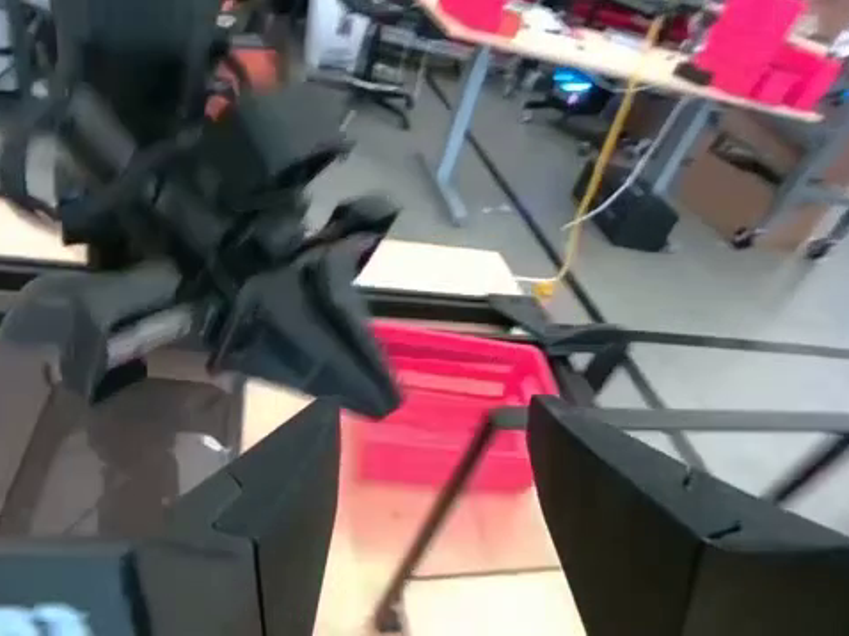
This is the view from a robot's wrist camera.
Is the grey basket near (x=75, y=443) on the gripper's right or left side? left
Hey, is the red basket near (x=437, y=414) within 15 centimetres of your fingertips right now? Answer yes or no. No
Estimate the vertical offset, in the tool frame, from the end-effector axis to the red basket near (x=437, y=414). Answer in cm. down 17
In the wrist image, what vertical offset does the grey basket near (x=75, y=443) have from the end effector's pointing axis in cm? down 14
